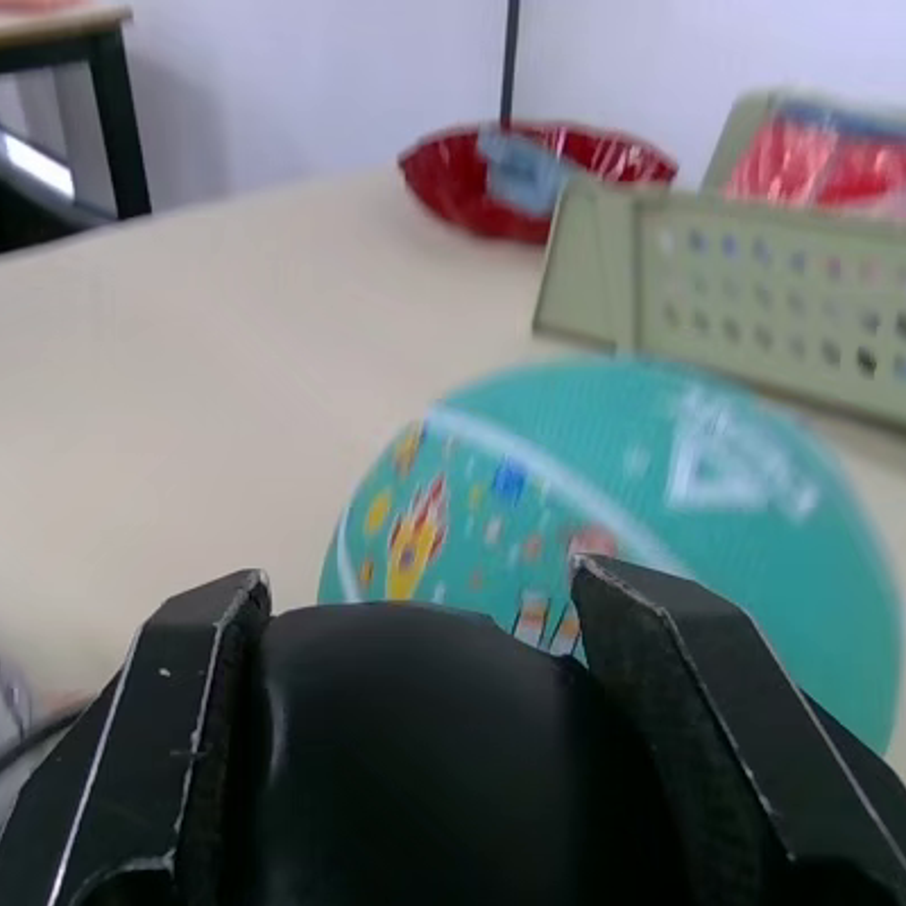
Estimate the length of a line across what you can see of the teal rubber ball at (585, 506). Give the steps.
Actual span: about 14.5 cm
Endpoints: (385, 453), (899, 591)
Span in the image = sqrt((899 - 385)^2 + (591 - 453)^2) = 532 px
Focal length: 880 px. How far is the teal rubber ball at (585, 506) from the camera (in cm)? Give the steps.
Depth = focal length * actual span / span in the image = 880 * 14.5 / 532 = 24.0 cm
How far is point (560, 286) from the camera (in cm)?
58.0
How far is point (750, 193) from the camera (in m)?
0.650
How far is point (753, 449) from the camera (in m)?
0.222
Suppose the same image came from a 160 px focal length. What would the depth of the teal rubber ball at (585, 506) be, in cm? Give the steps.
Depth = focal length * actual span / span in the image = 160 * 14.5 / 532 = 4.4 cm
